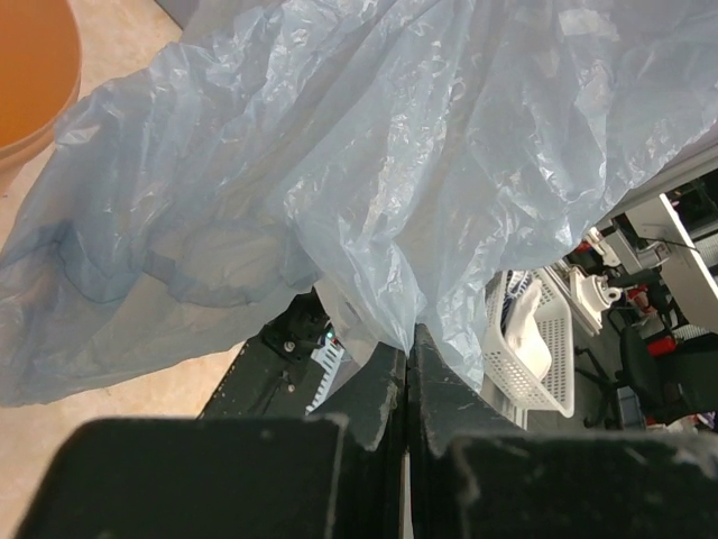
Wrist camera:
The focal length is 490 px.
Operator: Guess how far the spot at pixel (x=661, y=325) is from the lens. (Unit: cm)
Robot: Roughly 403.4cm.
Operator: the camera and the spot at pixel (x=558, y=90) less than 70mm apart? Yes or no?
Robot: No.
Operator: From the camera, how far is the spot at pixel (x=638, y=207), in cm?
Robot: Roughly 91.5cm.
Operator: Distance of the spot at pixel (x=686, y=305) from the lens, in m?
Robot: Roughly 1.009m.
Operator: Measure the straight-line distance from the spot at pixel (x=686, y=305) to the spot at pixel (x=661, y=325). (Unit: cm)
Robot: Roughly 362.3cm.
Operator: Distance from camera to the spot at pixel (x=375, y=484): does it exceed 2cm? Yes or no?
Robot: Yes.
